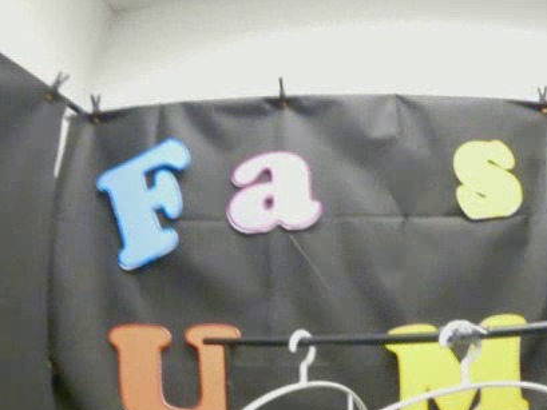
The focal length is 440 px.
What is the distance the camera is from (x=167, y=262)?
973 mm

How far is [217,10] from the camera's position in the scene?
7.304ft

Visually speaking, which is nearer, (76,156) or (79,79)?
(76,156)

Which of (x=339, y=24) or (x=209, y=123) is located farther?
(x=339, y=24)

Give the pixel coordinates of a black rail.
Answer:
(531, 323)

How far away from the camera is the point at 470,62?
64.64 inches

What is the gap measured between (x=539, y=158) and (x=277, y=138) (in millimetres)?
693

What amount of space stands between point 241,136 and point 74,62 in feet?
5.27

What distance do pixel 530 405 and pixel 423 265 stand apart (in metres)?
0.45

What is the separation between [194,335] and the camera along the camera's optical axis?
2.916ft

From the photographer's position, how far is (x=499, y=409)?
73.0 cm

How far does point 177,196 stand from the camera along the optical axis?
102.2cm

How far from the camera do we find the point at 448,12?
1.83 meters

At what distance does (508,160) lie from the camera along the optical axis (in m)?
0.96

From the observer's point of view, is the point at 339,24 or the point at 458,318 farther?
the point at 339,24

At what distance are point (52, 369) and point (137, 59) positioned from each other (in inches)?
73.75

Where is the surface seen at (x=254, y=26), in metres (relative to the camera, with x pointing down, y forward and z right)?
(-1.080, 2.091, -0.125)

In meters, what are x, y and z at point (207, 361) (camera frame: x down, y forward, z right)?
(0.377, 0.859, -0.150)
